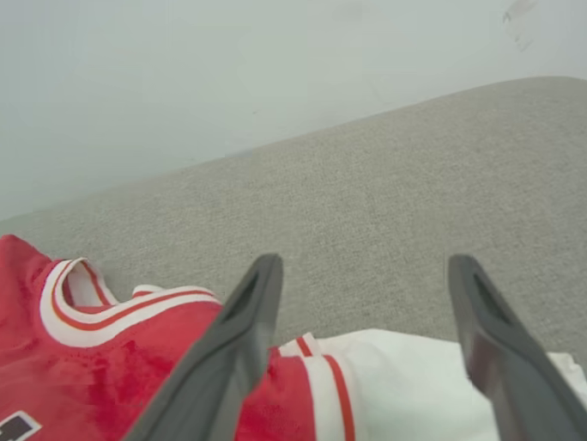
Question: Checking: how far is the pale wall at pixel 155,41 from the grey cushion at pixel 584,196?
Answer: 491mm

Question: Where along the depth axis is the grey cushion at pixel 584,196, counting from the camera?
Answer: 241mm

Question: I want to know how far the point at 426,49 is from the camera.
Answer: 545mm

Question: Work out how far the pale wall at pixel 155,41 is from the camera's viewpoint.
Answer: 533mm

